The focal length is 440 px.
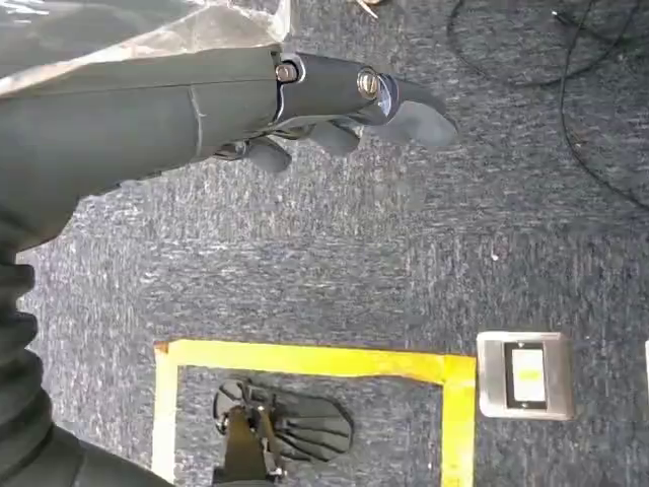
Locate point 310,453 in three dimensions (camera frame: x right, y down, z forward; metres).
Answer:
(-0.021, 0.324, 0.676)

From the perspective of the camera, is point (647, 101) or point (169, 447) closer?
point (647, 101)

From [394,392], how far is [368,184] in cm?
31.9

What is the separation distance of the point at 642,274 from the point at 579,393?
177 millimetres

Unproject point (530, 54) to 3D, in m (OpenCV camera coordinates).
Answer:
(0.300, -0.275, 0.637)

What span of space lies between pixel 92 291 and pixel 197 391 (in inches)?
11.39

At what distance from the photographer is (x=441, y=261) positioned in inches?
25.55

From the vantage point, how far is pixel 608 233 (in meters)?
0.588

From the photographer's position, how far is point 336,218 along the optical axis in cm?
70.4

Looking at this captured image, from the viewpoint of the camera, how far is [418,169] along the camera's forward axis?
670mm

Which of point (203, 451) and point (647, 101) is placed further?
point (203, 451)

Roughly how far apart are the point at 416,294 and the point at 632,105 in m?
0.391

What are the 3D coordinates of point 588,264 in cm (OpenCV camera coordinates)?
(35.8, 2.8, 59.2)

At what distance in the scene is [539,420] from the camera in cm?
59.5

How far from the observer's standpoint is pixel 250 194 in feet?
2.474

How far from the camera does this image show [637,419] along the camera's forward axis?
0.562m

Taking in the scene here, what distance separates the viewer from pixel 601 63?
0.608 metres

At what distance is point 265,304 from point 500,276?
1.206ft

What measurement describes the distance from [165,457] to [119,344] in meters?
0.220

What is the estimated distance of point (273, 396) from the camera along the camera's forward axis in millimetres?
700
